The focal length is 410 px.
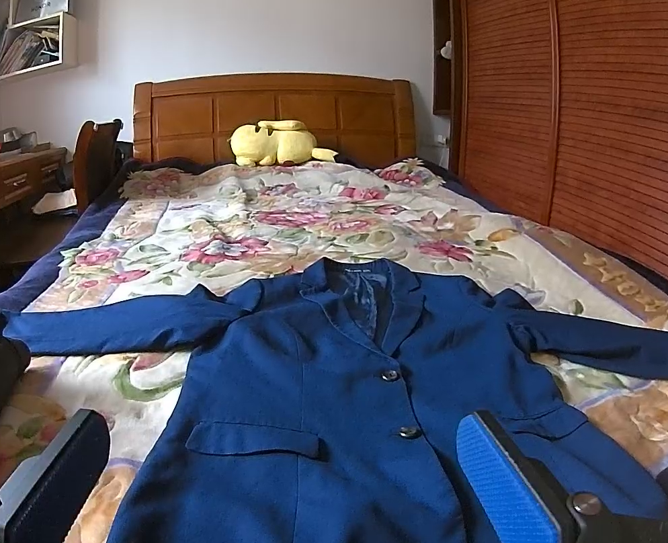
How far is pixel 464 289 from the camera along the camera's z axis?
69.9cm

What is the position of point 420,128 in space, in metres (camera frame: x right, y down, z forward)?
(0.491, -0.789, 2.180)

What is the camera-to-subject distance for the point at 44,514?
0.060m

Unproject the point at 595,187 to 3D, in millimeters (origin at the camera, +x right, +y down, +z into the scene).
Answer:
(771, -255, 1027)

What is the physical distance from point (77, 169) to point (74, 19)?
1.096m

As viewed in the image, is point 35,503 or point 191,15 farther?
point 191,15

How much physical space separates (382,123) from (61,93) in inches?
66.73

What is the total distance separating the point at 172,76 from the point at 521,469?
2193mm

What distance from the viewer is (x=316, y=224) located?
1.140m

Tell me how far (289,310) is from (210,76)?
1.719 m

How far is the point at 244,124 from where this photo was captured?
6.210ft

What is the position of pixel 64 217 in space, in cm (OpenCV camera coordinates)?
(-104.8, -23.3, 138.2)

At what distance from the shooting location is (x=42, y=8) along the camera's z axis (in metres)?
1.341

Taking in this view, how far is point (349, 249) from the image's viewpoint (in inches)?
36.58

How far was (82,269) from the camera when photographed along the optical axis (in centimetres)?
80.2

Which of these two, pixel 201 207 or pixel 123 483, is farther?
pixel 201 207

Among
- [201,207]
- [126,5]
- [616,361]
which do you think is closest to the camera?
[616,361]

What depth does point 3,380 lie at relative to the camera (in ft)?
1.200

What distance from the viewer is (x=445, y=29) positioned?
1.886m

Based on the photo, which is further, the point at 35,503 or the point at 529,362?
the point at 529,362

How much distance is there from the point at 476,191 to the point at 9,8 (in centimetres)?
245.7

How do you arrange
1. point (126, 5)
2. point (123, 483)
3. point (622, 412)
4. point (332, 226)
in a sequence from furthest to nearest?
point (126, 5) → point (332, 226) → point (622, 412) → point (123, 483)

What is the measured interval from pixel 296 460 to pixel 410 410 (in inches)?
5.53
